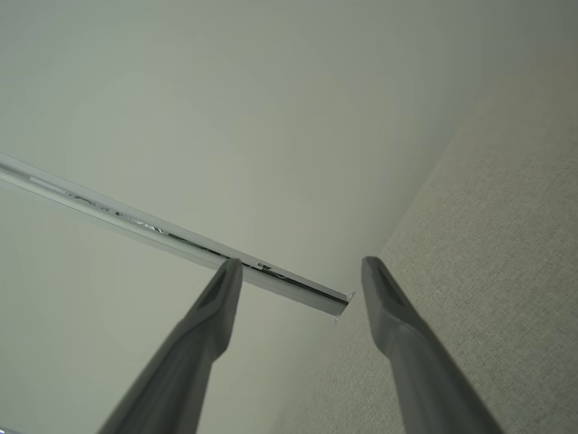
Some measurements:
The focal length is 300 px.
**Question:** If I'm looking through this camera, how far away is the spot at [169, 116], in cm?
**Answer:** Approximately 64.0 centimeters

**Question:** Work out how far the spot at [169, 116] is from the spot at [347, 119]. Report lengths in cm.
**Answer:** Approximately 36.7 centimeters

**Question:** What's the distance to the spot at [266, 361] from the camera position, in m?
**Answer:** Approximately 0.838 meters

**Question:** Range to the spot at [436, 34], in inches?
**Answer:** Approximately 22.3 inches

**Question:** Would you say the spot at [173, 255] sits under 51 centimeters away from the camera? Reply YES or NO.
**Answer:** NO

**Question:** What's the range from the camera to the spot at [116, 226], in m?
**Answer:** Approximately 0.718 meters

